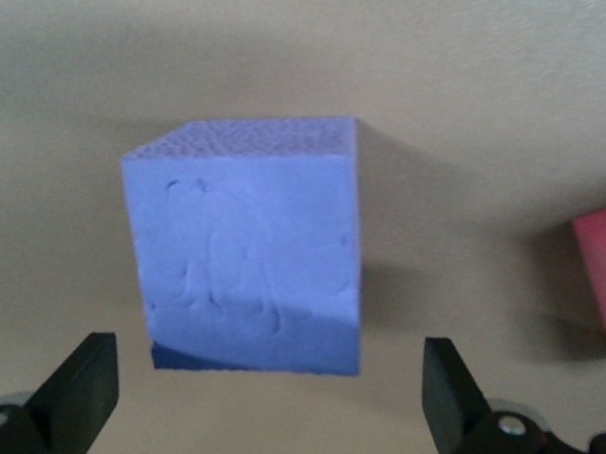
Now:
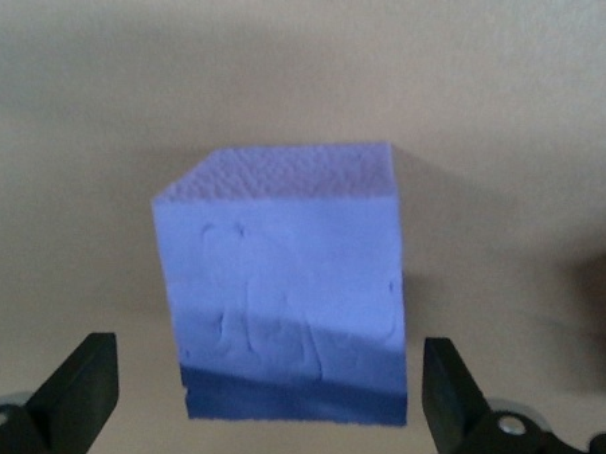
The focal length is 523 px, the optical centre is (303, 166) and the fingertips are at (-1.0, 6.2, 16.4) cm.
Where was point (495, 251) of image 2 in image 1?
[454, 224]
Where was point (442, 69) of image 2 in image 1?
[404, 46]
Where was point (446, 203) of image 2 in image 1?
[407, 177]
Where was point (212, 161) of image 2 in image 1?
[183, 130]
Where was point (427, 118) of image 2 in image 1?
[390, 94]
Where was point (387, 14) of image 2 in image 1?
out of view
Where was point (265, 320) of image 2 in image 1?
[226, 273]
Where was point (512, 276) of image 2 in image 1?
[470, 247]
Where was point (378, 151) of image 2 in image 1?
[341, 122]
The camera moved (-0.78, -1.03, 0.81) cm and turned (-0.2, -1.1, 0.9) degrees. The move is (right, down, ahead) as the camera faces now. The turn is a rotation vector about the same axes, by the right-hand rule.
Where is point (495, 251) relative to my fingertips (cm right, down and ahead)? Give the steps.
Match in image 1: (454, 224)
Lens distortion: small
Corrected for the turn = (454, 224) rotated by (0.2, 1.1, -0.9) degrees = (466, 220)
Disparity in y = 220 - 251 = -31 px
Pixels from centre = 220 - 166 = 54 px
Depth = (focal length · move down - pixels from centre · move ahead) / disparity = (523 · (-1.03) - 54 · 0.81) / (-31) = (-538.69 - 43.74) / (-31) = -582.43 / (-31) = 18.8 cm
Right of the camera = (x - centre x) · depth / focal length = (495 - 303) · 18.8 / 523 = 6.9 cm
Down from the camera = (y - centre y) · depth / focal length = (251 - 166) · 18.8 / 523 = 3.1 cm
From the fingertips = (right, down, depth) - fingertips = (6.9, 3.1, 18.8) - (-1.0, 6.2, 16.4) = (7.9, -3.1, 2.4) cm
Between the fingers? no
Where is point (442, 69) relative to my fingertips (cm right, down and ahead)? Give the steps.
Match in image 1: (404, 46)
Lens distortion: small
Corrected for the turn = (404, 46) rotated by (0.2, 1.1, -0.9) degrees = (413, 42)
Disparity in x = 413 - 442 = -29 px
Pixels from centre = 413 - 303 = 110 px
Depth = (focal length · move right - pixels from centre · move ahead) / disparity = (523 · (-0.78) - 110 · 0.81) / (-29) = (-407.94 - 89.1) / (-29) = -497.04 / (-29) = 17.1 cm
Right of the camera = (x - centre x) · depth / focal length = (442 - 303) · 17.1 / 523 = 4.5 cm
Down from the camera = (y - centre y) · depth / focal length = (69 - 166) · 17.1 / 523 = -3.2 cm
From the fingertips = (right, down, depth) - fingertips = (4.5, -3.2, 17.1) - (-1.0, 6.2, 16.4) = (5.5, -9.4, 0.7) cm
Between the fingers? no
